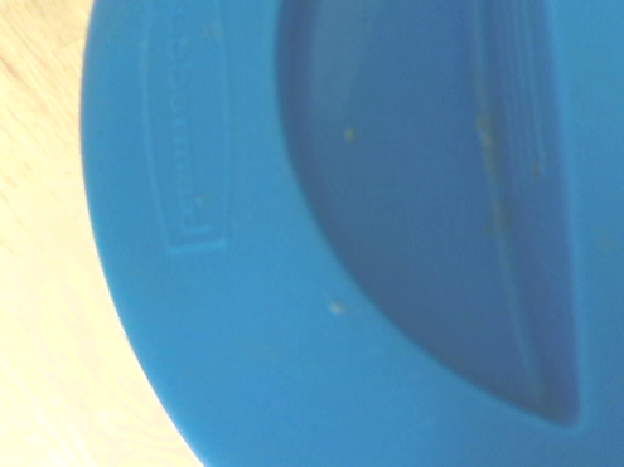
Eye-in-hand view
Depth ordering question: the point at [82, 287] in front of the point at [28, 112] relative to the camera?
no

From this vantage point, how far off is the point at [39, 223], in millimeters? A rough figure will do. Leave out the unit.
353

the depth at the point at [37, 1], in millimeters? A rough figure will do. Leave out the unit.
290

So which is further, the point at [77, 246] or the point at [9, 56]?
point at [77, 246]

What's the depth to the point at [10, 163], in millimeters? A rough figure will do. Leave out the unit.
330

How far is the point at [77, 246] to the point at [82, 287], in millimeters? A rough figure will do. Leave out the unit.
27

